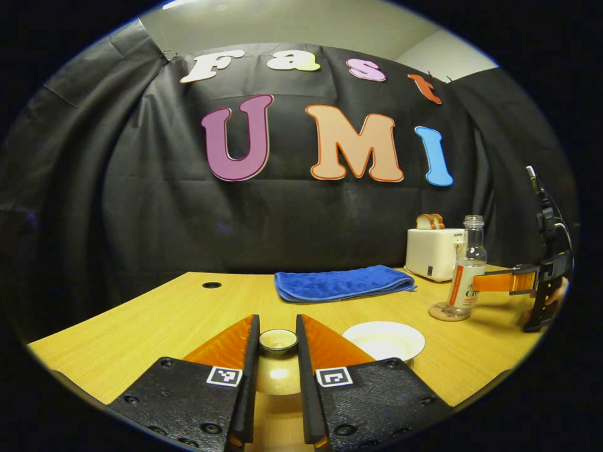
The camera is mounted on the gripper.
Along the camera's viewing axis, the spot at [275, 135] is 59 centimetres out.
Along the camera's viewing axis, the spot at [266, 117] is 51 centimetres out.
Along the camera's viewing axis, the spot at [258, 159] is 56 centimetres out.
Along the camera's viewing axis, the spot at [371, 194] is 64 centimetres out.
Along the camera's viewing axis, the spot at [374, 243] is 66 centimetres out.
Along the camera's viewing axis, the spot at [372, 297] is 42 centimetres out.
